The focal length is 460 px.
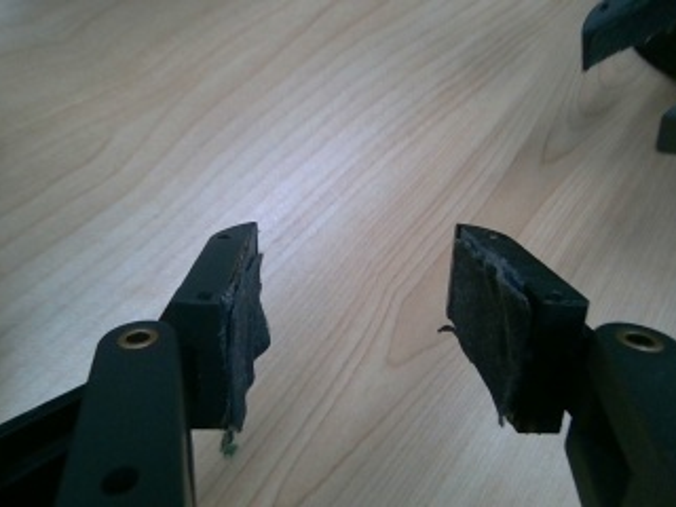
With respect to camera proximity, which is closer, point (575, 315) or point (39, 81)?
point (575, 315)

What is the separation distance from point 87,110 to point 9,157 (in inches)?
1.26

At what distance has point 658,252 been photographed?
0.713ft

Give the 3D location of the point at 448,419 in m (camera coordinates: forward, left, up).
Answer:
(0.158, -0.038, -0.057)

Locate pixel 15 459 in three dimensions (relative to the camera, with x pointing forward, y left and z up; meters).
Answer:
(0.060, 0.044, -0.028)

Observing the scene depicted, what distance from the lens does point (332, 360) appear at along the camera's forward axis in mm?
155

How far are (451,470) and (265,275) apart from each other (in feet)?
0.29

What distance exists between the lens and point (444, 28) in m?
0.24

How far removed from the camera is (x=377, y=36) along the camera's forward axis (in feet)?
0.73

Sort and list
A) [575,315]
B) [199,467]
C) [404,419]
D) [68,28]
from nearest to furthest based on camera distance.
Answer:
[575,315], [199,467], [404,419], [68,28]

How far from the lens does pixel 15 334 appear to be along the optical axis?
0.429 feet

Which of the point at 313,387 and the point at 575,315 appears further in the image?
the point at 313,387

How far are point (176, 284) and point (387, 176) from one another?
95 mm

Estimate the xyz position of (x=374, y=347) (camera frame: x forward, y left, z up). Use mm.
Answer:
(161, -13, -33)

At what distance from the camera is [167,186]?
16.3 centimetres

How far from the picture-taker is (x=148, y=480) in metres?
0.05

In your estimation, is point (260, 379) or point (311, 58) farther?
point (311, 58)

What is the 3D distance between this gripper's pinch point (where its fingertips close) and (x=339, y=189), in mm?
76

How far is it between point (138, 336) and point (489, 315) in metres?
0.06

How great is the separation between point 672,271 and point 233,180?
199mm

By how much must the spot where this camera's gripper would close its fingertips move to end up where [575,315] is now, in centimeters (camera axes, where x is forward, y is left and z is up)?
(-3.9, -3.3, -0.8)

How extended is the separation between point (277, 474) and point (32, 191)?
0.12 metres

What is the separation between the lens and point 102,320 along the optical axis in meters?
0.14

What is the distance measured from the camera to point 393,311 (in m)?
0.17

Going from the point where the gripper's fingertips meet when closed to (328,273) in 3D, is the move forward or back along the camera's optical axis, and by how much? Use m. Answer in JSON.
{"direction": "forward", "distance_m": 0.055}

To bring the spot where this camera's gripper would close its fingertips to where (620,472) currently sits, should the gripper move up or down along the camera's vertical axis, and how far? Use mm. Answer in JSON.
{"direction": "down", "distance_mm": 28}

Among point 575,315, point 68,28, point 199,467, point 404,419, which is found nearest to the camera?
point 575,315
